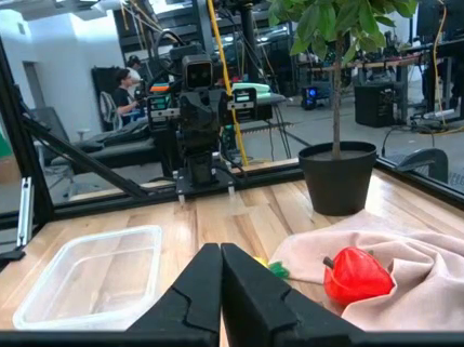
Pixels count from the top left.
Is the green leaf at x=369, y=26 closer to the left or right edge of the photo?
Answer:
right
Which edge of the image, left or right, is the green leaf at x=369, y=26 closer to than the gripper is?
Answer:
right
